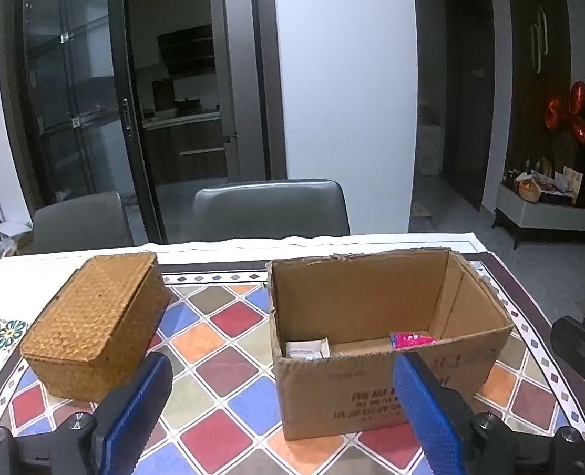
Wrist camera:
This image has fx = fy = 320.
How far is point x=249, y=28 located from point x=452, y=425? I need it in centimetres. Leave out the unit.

153.7

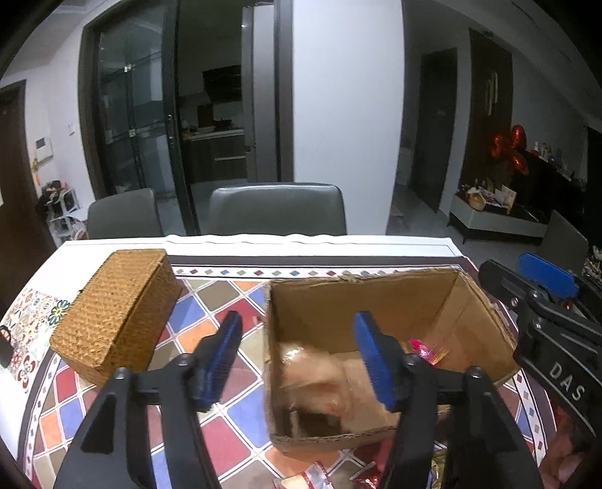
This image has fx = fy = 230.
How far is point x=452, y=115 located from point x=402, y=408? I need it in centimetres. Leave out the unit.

289.5

